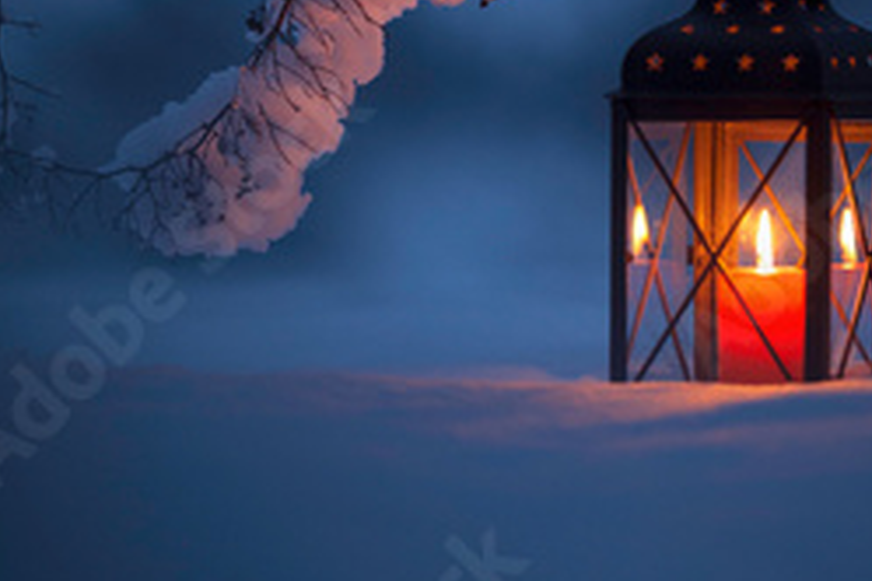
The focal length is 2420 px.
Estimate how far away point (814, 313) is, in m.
1.200
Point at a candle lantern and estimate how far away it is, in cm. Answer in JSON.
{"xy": [758, 176], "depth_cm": 123.5}
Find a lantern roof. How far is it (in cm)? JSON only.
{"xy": [761, 29], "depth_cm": 122.5}
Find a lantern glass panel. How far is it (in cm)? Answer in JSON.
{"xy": [866, 246], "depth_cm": 122.5}
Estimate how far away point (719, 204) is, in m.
1.238
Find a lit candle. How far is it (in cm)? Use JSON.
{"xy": [765, 309], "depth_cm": 122.4}
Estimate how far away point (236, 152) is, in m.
1.145
